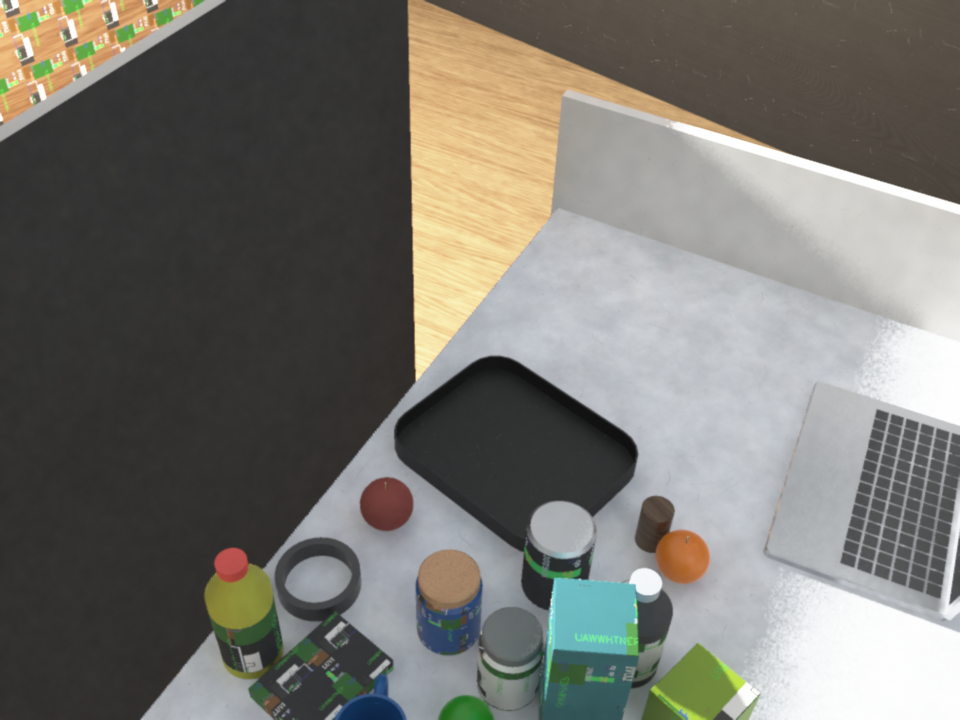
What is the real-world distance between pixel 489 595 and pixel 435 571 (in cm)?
12.7

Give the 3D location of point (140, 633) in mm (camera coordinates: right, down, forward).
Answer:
(-504, 406, 1541)

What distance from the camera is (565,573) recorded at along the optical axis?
1.086m

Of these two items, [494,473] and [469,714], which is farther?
[494,473]

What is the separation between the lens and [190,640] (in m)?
1.689

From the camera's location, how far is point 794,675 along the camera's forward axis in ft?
3.598

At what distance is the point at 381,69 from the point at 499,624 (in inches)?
36.27

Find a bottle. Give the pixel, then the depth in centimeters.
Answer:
[243, 616], 99.4 centimeters

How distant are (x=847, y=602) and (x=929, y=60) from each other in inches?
90.85

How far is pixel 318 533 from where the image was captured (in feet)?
3.962

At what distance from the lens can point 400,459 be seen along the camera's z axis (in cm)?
128.8

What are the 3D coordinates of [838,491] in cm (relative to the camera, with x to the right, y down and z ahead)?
(43.5, 16.0, 125.9)

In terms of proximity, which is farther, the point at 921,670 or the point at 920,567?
the point at 920,567

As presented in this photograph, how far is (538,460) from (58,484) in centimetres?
58.2

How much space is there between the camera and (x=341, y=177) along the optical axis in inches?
62.72

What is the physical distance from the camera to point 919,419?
4.419 feet

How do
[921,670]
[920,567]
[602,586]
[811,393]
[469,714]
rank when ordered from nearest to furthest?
[602,586]
[469,714]
[921,670]
[920,567]
[811,393]

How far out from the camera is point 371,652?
107.9cm
